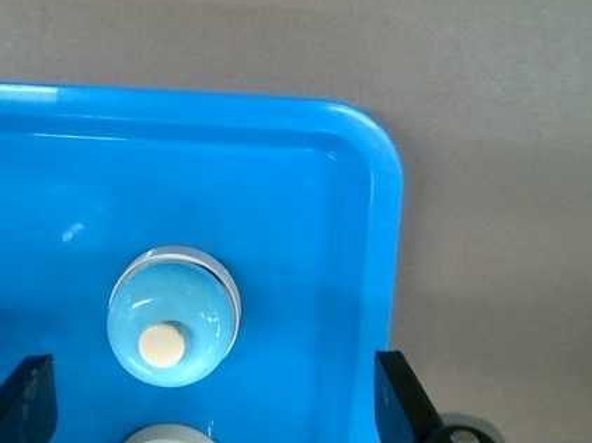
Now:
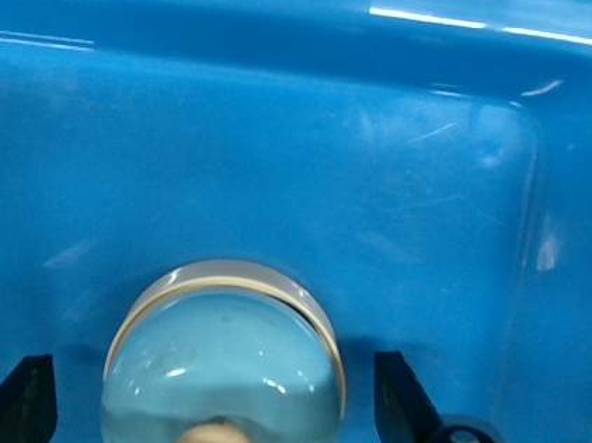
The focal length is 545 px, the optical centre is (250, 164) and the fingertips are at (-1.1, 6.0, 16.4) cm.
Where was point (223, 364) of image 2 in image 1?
[168, 297]
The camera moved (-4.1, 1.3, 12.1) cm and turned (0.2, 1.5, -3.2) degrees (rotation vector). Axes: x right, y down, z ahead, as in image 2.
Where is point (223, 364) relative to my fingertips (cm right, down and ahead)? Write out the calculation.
Match in image 1: (168, 297)
Lens distortion: small
Without the rotation = (168, 297) rotated by (-0.2, -1.5, 3.2) degrees = (146, 294)
Disparity in x = 146 − 223 = -77 px
Pixels from centre = 146 − 250 = -104 px
Depth = (focal length × move right − pixels from centre × move ahead) ÷ disparity = (545 × (-4.1) − (-104) × 12.1) ÷ (-77) = (-2234.5 − (-1258.4)) ÷ (-77) = -976.1 ÷ (-77) = 12.7 cm
Right of the camera = (x − centre x) × depth ÷ focal length = (223 − 250) × 12.7 ÷ 545 = -0.6 cm
Down from the camera = (y − centre y) × depth ÷ focal length = (364 − 164) × 12.7 ÷ 545 = 4.7 cm
From the fingertips = (right, down, depth) − fingertips = (-0.6, 4.7, 12.7) − (-1.1, 6.0, 16.4) = (0.5, -1.3, -3.7) cm
Would closing now pinch that exact spot? maybe
